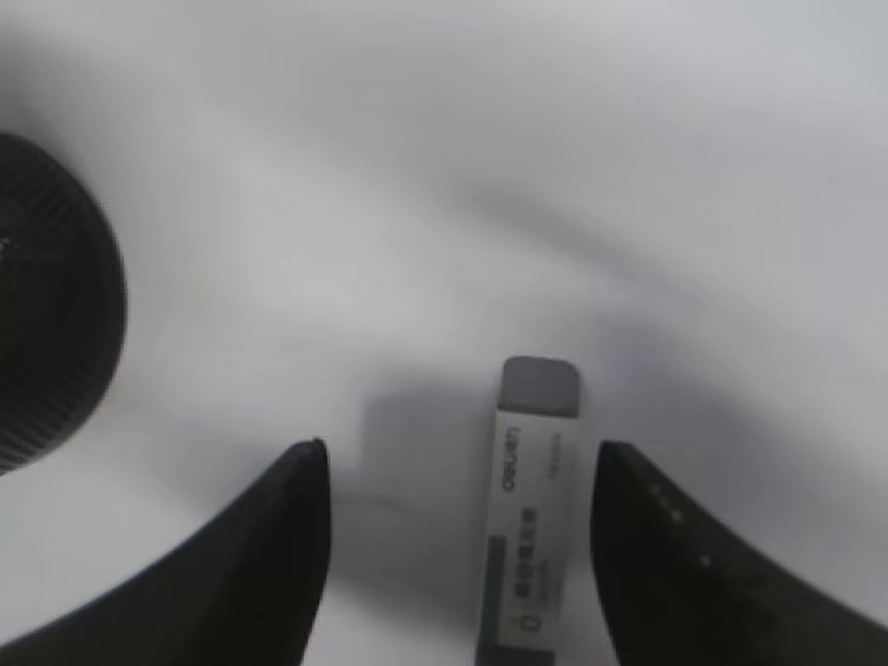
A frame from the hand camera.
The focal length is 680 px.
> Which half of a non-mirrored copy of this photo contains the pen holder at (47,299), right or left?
left
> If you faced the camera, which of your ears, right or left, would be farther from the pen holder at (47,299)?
left
